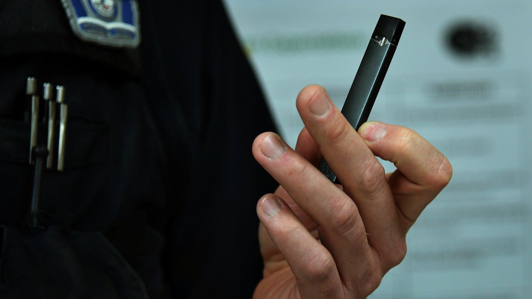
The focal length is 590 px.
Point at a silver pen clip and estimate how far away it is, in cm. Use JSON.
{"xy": [50, 123], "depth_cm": 33.2}
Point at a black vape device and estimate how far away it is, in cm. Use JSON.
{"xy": [369, 76], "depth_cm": 28.5}
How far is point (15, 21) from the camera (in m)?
0.329
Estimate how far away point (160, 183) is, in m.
0.384
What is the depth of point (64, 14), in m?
0.351
